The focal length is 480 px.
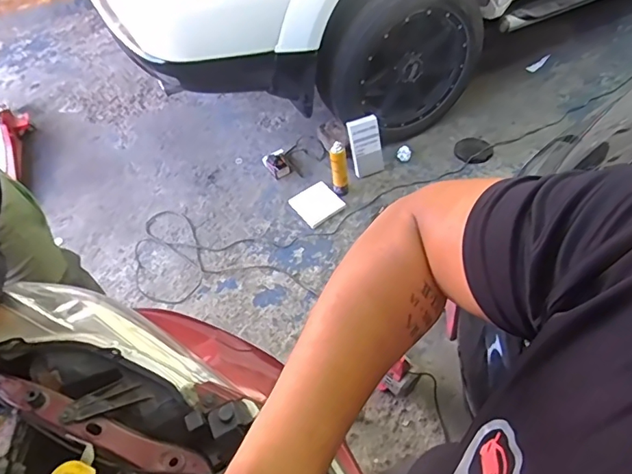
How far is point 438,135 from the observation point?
7.592ft

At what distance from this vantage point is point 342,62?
6.305 feet

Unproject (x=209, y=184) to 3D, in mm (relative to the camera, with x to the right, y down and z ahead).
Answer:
(-501, -248, 2342)

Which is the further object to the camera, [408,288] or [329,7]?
[329,7]

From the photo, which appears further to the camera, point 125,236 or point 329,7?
point 125,236

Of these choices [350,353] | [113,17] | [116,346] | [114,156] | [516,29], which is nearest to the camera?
[350,353]

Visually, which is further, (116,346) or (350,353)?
(116,346)

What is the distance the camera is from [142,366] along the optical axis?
0.786 m

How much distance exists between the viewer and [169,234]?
218.4 cm

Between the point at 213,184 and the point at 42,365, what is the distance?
1579mm

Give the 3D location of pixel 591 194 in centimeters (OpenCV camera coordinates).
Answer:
(15.3, -2.4, 25.7)

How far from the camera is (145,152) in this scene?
8.210ft

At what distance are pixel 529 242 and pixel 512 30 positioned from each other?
2.309m

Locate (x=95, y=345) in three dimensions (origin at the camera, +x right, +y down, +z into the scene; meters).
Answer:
(-0.345, 0.171, 0.793)

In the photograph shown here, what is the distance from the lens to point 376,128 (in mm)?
2066

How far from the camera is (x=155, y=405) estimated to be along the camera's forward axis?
0.779 meters

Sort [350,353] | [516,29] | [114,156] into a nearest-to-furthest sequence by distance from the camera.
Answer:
[350,353]
[516,29]
[114,156]

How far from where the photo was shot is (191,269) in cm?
206.0

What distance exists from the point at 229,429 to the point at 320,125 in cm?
178.5

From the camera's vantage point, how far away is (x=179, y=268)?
2.077m

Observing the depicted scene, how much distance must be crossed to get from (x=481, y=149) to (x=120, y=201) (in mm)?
1709

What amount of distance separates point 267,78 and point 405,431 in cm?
136.8

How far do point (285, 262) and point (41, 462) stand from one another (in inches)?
48.60
